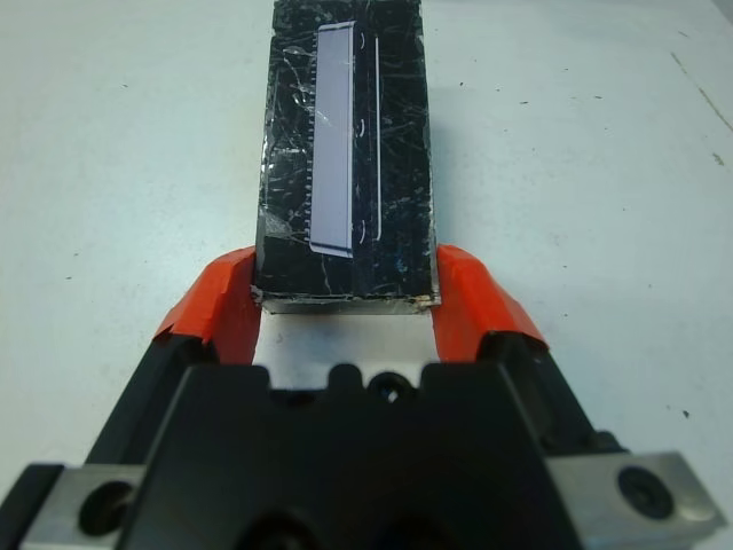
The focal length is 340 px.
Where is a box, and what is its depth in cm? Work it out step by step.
Pixel: (345, 220)
Endpoints: (262, 156), (428, 156)
Size in pixels = 428 − 262 = 166 px
True size ≈ 5.3 cm
Depth = focal length × true size ÷ size in pixels = 340 × 5.3 ÷ 166 = 10.9 cm
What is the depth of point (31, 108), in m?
0.176
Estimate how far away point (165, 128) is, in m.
0.165
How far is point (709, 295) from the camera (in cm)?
12.2
